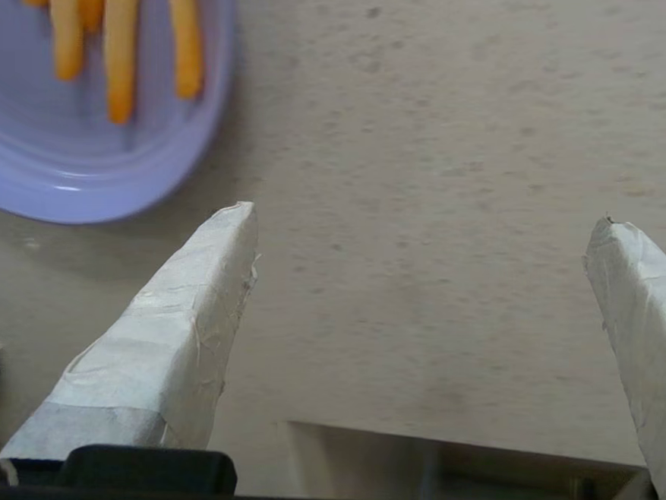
Find the distance between the fries at (117, 40) and the camera. I need it in inches. Number only.
7.5
Find the real distance, not the image one, between the plate at (40, 139) and the fries at (117, 40). I need it in inches. Number only.
3.0
Is the plate at (40, 139) more remote from the camera than pixel (467, 122)? (Y/N)
Y.
Pixel (158, 56) is how far from pixel (564, 168) (inches)? Number only.
6.3
If I'm looking through this camera, how far away is pixel (523, 236) (inches)? Number only.
7.6
Given 7 inches, is pixel (600, 476) nearer the camera than that? (Y/N)
N.
I need to know which is nearer the camera, pixel (564, 168) or pixel (347, 470).
pixel (564, 168)
